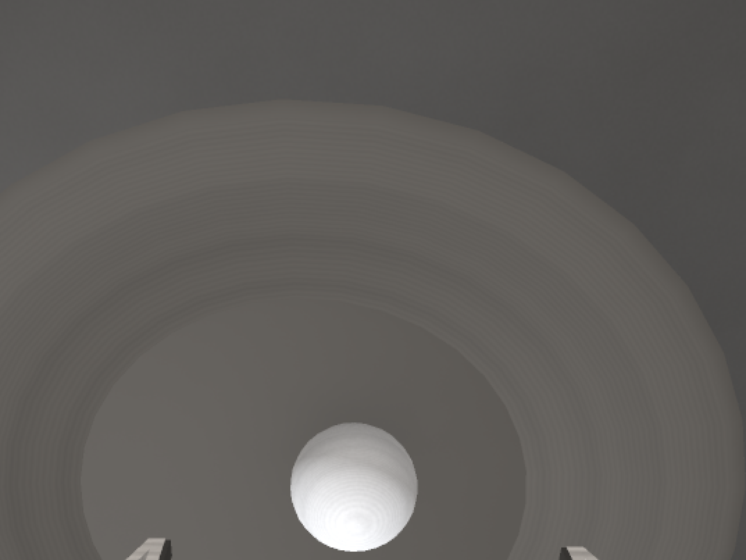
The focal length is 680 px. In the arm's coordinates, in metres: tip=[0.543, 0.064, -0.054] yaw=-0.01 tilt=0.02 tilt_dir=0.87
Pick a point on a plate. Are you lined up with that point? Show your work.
Plate: pixel (263, 332)
Going straight down, the gripper lands at: (364, 541)
Gap right in the picture ≈ -0.023 m
Gap up in the picture ≈ 0.037 m
Picture right, in the arm's axes = (cos(yaw), sin(yaw)) = (cos(-0.01), sin(-0.01)) = (1.000, -0.010)
Picture up, in the arm's axes = (-sin(yaw), cos(yaw)) = (0.010, 1.000)
Move = gap right × picture right + gap up × picture up = -0.023 × (1.000, -0.010) + 0.037 × (0.010, 1.000) = (-0.023, 0.037) m
Goal = tip + move = (0.543, 0.064) + (-0.023, 0.037) = (0.520, 0.101) m
Length of the move = √((-0.023)² + 0.037²) = 0.044 m
Lined up (within 0.02 m)? 0.044 ≥ 0.02, so no
